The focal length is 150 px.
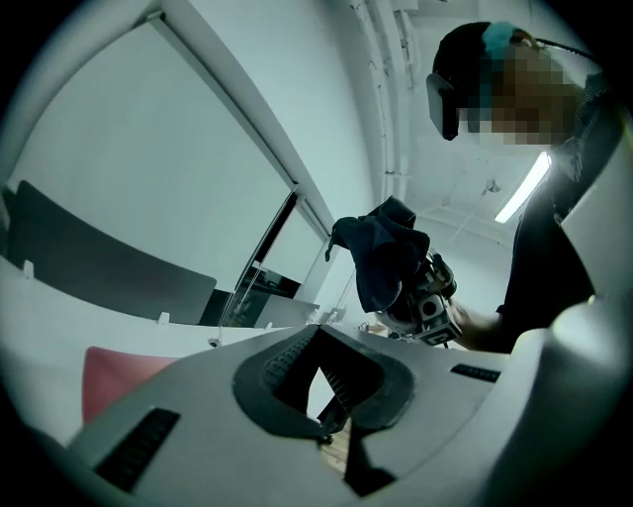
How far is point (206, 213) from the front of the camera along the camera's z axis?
61.7cm

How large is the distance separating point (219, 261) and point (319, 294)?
111.7 centimetres

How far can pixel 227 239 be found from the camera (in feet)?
2.493

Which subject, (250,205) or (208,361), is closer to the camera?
(208,361)

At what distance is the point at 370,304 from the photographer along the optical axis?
13.8cm

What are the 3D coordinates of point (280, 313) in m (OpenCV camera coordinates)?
(-0.255, 0.423, 0.989)

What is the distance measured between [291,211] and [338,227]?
3.486ft

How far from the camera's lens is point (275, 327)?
3.219 feet

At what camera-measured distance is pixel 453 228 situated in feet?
6.724

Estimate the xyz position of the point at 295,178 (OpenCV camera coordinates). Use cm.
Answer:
(-16.0, -55.2, 103.3)

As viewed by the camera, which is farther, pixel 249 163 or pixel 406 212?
pixel 249 163

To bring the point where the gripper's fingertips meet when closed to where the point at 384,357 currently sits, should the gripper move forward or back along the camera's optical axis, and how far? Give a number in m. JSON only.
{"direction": "back", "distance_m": 0.051}

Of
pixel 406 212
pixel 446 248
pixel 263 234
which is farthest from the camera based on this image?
pixel 446 248

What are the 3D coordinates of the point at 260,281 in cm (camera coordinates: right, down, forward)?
(-46.8, 23.8, 118.7)

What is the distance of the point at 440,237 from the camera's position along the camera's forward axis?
6.856 ft

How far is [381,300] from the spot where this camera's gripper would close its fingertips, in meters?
0.062

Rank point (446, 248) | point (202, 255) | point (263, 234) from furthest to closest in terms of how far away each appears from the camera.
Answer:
point (446, 248) > point (263, 234) > point (202, 255)

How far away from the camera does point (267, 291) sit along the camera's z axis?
4.297 ft

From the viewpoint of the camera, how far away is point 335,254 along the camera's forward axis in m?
1.684

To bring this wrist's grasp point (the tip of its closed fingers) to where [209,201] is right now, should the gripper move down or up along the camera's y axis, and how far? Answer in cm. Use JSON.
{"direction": "up", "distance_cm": 30.4}

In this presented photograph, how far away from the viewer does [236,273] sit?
0.871 metres

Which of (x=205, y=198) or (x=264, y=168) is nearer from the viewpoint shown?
(x=205, y=198)

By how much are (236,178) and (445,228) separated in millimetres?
3019

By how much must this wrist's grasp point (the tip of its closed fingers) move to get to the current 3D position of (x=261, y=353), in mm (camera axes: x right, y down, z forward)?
(-36, -3, -45)

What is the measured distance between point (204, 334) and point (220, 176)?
735mm

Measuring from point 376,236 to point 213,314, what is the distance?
1073mm

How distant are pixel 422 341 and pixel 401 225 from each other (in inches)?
6.74
